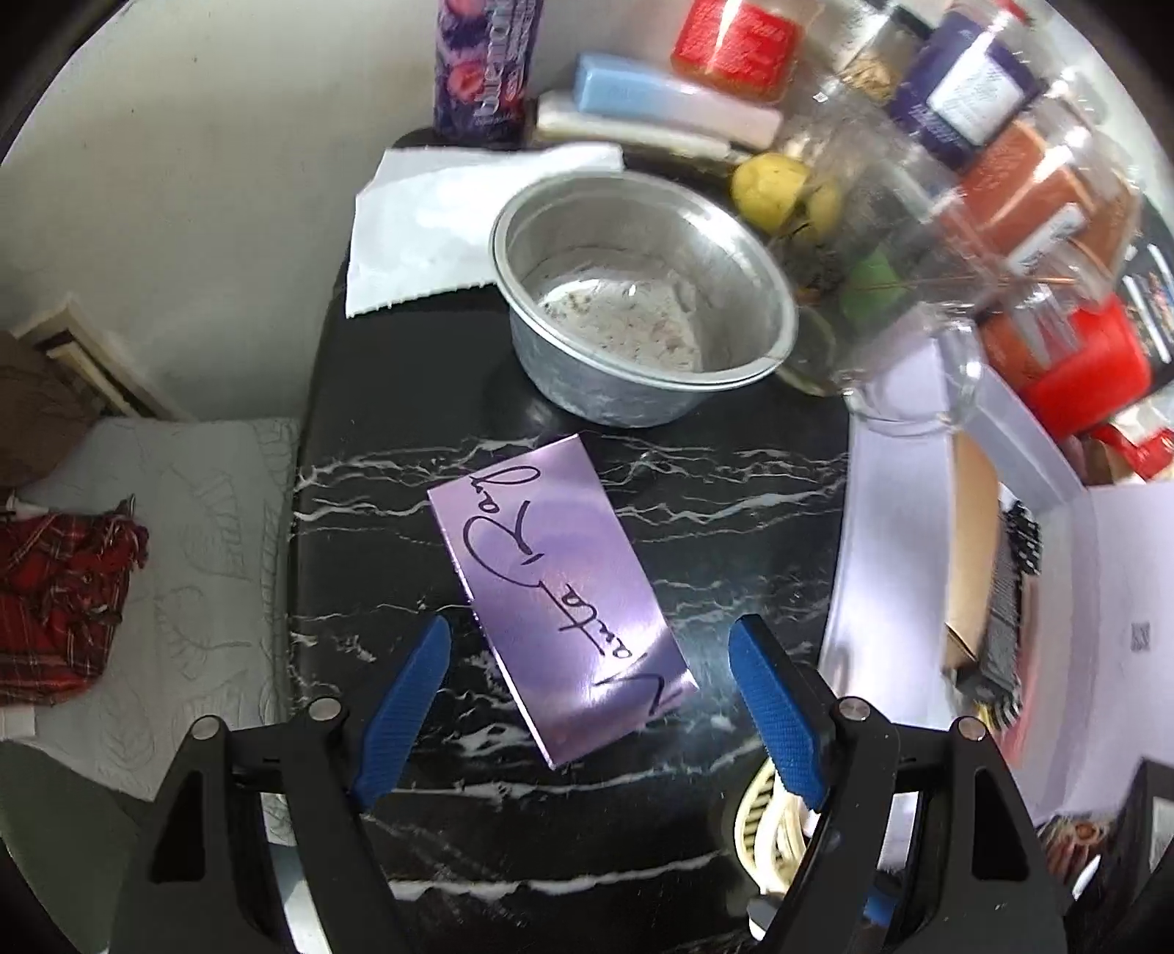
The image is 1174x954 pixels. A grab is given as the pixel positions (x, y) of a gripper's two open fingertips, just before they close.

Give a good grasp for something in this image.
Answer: [[451, 647], [656, 554]]

